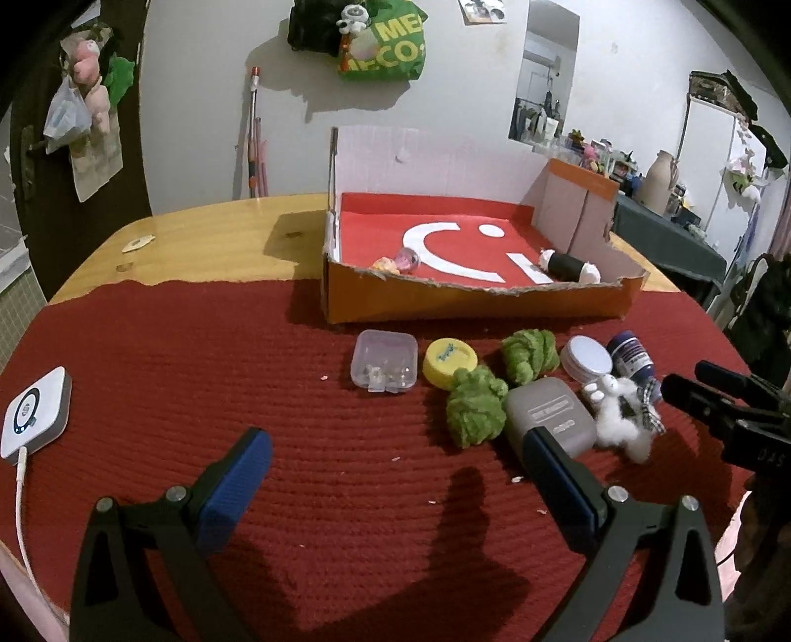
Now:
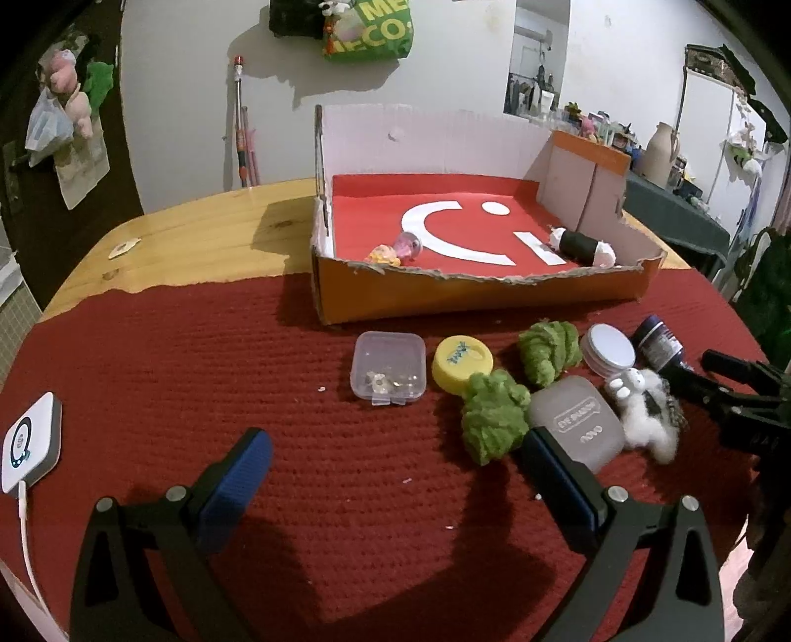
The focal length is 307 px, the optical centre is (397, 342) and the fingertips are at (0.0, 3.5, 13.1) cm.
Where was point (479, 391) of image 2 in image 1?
[463, 383]
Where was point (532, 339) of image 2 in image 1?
[513, 344]
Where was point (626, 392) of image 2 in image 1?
[600, 395]
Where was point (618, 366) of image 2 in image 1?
[594, 373]
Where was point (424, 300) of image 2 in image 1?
[419, 306]
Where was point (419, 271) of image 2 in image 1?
[416, 279]
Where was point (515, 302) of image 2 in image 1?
[501, 313]
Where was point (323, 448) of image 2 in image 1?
[322, 428]
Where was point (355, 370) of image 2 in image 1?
[355, 362]
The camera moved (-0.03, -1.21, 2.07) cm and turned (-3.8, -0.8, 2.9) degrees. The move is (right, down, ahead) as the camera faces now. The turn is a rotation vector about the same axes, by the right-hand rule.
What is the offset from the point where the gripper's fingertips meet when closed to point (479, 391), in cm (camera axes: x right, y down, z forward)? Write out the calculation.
In image 1: (463, 383)
Lens distortion: small
Corrected for the turn = (463, 383) rotated by (3.8, 0.8, -2.9) degrees = (469, 359)
Parallax in y = 359 - 391 = -32 px
Pixels from centre = 359 - 342 = 17 px
Depth = (focal length × move down - pixels from centre × move ahead) / parallax = (307 × (-1.21) - 17 × 2.07) / (-32) = (-371.47 - 35.19) / (-32) = -406.66 / (-32) = 12.7 cm
Right of the camera = (x - centre x) × depth / focal length = (479 - 397) × 12.7 / 307 = 3.4 cm
Down from the camera = (y - centre y) × depth / focal length = (391 - 342) × 12.7 / 307 = 2.0 cm
From the fingertips = (right, down, depth) - fingertips = (3.4, 2.0, 12.7) - (0.0, 3.5, 13.1) = (3.4, -1.5, -0.4) cm
Between the fingers? maybe
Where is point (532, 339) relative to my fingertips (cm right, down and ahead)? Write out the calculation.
In image 1: (513, 344)
Lens distortion: small
Corrected for the turn = (513, 344) rotated by (3.8, 0.8, -2.9) degrees = (518, 318)
Parallax in y = 318 - 339 = -21 px
Pixels from centre = 318 - 342 = -24 px
Depth = (focal length × move down - pixels from centre × move ahead) / parallax = (307 × (-1.21) - (-24) × 2.07) / (-21) = (-371.47 - (-49.68)) / (-21) = -321.79 / (-21) = 15.3 cm
Right of the camera ≈ 7.2 cm
Down from the camera ≈ -0.2 cm
From the fingertips = (right, down, depth) - fingertips = (7.2, -0.2, 15.3) - (0.0, 3.5, 13.1) = (7.2, -3.7, 2.2) cm
Between the fingers? no
